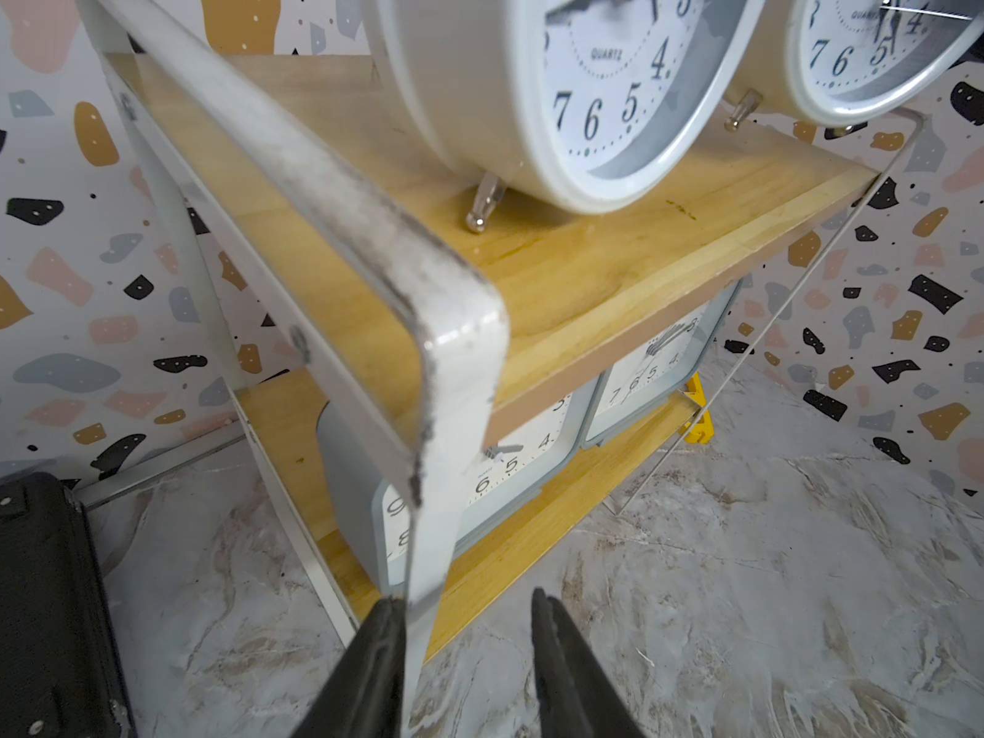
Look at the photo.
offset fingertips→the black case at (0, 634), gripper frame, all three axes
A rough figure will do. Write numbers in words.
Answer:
Left by two hundred eighty-nine millimetres, down by one hundred fifty-four millimetres, forward by ninety-nine millimetres.
